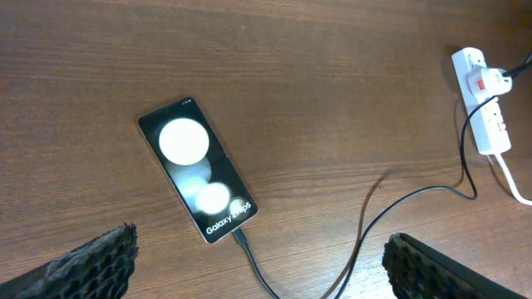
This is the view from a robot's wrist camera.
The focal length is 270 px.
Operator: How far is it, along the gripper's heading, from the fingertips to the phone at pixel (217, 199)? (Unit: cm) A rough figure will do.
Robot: around 19cm
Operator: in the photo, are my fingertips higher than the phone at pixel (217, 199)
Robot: no
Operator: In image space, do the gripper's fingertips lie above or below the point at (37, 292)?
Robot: above
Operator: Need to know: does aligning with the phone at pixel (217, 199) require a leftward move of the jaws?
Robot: yes
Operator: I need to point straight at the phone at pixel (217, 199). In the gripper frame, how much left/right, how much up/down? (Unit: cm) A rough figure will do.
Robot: 6cm left / 12cm down
